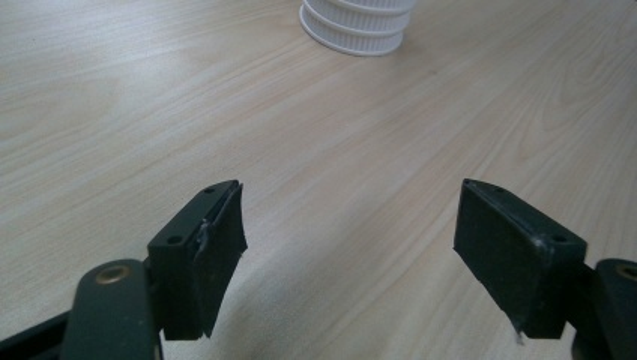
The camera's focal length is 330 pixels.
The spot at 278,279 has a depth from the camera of 0.130 m.
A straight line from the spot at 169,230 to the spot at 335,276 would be 0.081 m long.
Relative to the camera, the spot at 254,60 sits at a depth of 0.204 m.
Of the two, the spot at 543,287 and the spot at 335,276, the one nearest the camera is the spot at 543,287.
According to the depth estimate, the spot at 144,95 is 0.173 m from the camera.
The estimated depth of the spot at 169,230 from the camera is 0.069 m.
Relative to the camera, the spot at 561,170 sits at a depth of 0.193 m.
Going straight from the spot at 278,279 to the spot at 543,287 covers 0.090 m.
